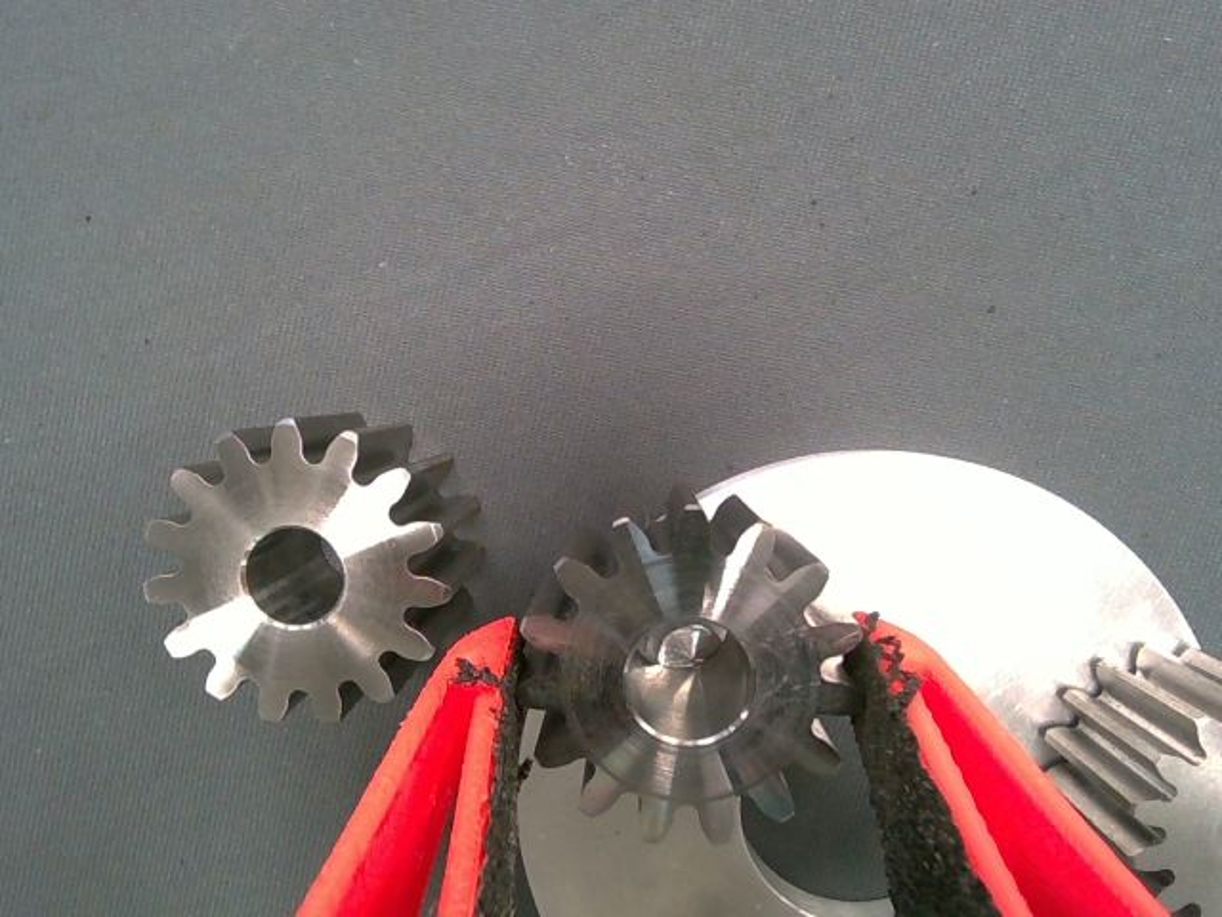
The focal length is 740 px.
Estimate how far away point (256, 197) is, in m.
0.138
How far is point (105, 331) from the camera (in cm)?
14.2
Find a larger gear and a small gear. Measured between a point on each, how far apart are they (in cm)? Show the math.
Larger gear: at (1138, 772), depth ≈ 11.8 cm
Small gear: at (363, 526), depth ≈ 11.4 cm
Difference in the image plane ≈ 13.1 cm
Depth difference = 11.8 − 11.4 = 0.4 cm
Distance = √(difference in the image plane² + depth difference²) = √(13.1² + 0.4²) = 13.1 cm
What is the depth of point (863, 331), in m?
0.140
